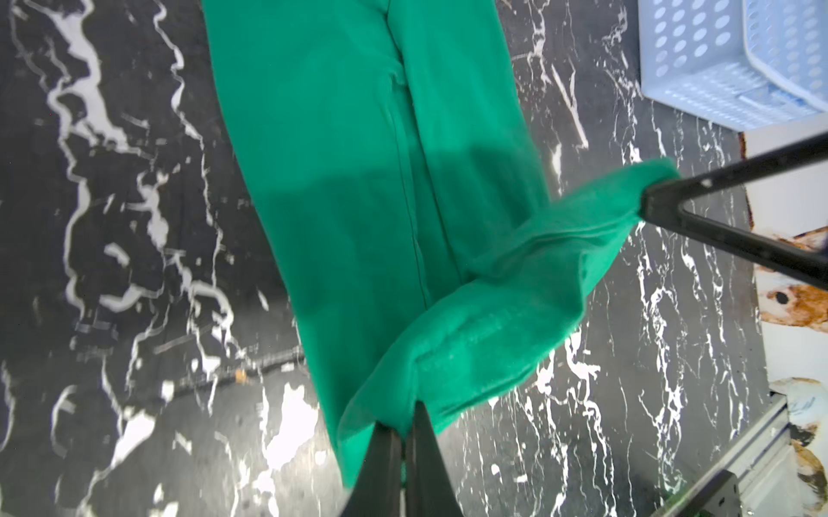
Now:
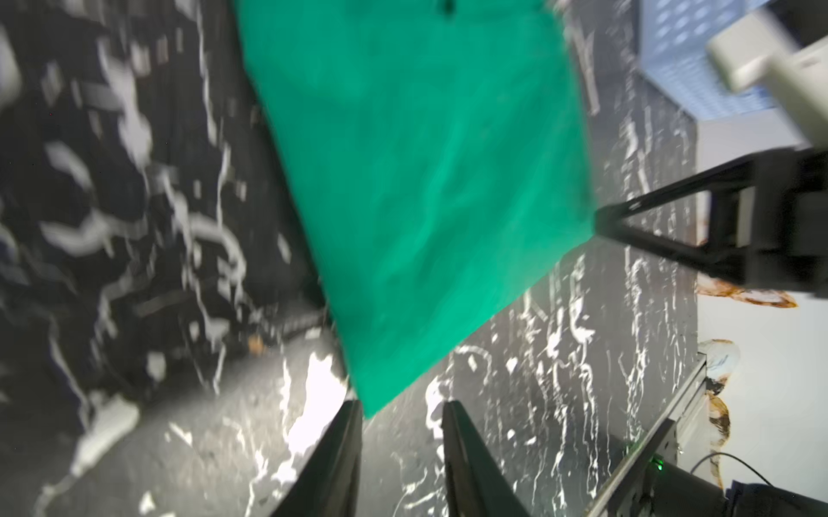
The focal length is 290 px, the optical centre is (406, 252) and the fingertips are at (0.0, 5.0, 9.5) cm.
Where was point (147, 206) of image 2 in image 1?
[164, 275]
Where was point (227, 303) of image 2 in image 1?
[219, 343]
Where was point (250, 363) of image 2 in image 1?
[236, 390]
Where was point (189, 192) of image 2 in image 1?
[192, 264]
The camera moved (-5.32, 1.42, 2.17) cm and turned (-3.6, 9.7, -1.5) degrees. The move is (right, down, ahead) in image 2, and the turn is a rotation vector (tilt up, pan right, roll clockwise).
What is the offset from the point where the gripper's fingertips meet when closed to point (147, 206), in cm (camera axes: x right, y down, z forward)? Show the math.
In image 1: (164, 275)
Lens distortion: small
With the camera's turn undone = (164, 275) rotated by (3.6, -9.7, 1.5) degrees = (66, 251)
Shift in x = 66 - 147 = -81 px
Pixels from centre = 66 - 406 = -340 px
Depth = (focal length * move right - pixels from centre * move ahead) / shift = (290 * (-5.32) - (-340) * 2.17) / (-81) = (-1542.8 - (-737.8)) / (-81) = -805 / (-81) = 9.9 cm
Right of the camera = (x - centre x) * depth / focal length = (147 - 406) * 9.9 / 290 = -8.8 cm
Down from the camera = (y - centre y) * depth / focal length = (206 - 252) * 9.9 / 290 = -1.6 cm
Offset = (right, down, depth) - fingertips = (-8.8, -1.6, 9.9) - (0.0, 5.0, 9.5) = (-8.8, -6.6, 0.4) cm
Between the fingers? no
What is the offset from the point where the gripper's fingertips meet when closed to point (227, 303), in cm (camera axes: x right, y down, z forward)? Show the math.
In image 1: (219, 343)
Lens distortion: small
With the camera's turn undone = (219, 343) rotated by (3.6, -9.7, 1.5) degrees = (142, 328)
Shift in x = 142 - 227 = -85 px
Pixels from centre = 142 - 406 = -264 px
Depth = (focal length * move right - pixels from centre * move ahead) / shift = (290 * (-5.32) - (-264) * 2.17) / (-85) = (-1542.8 - (-572.88)) / (-85) = -969.92 / (-85) = 11.4 cm
Right of the camera = (x - centre x) * depth / focal length = (227 - 406) * 11.4 / 290 = -7.0 cm
Down from the camera = (y - centre y) * depth / focal length = (303 - 252) * 11.4 / 290 = 2.0 cm
Offset = (right, down, depth) - fingertips = (-7.0, 2.0, 11.4) - (0.0, 5.0, 9.5) = (-7.0, -3.0, 1.9) cm
Between the fingers? no
